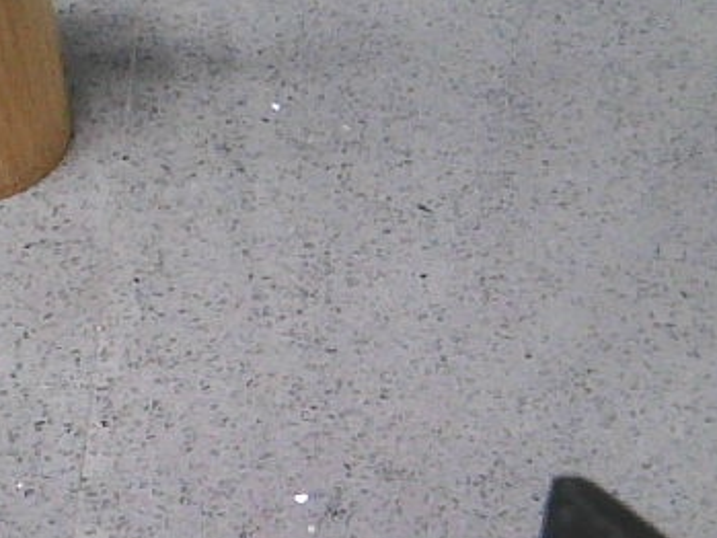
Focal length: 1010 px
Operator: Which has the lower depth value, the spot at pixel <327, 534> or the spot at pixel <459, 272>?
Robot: spot at pixel <327, 534>
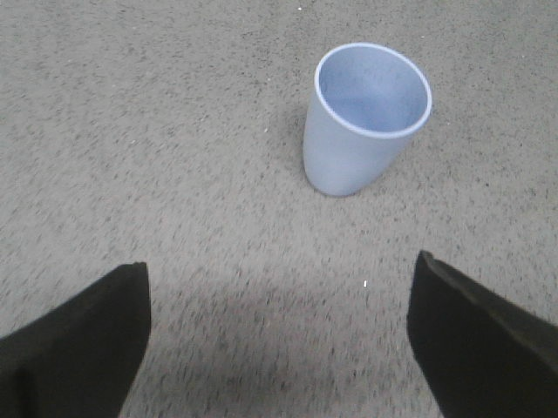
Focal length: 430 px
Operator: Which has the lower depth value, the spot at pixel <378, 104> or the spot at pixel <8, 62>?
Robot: spot at pixel <378, 104>
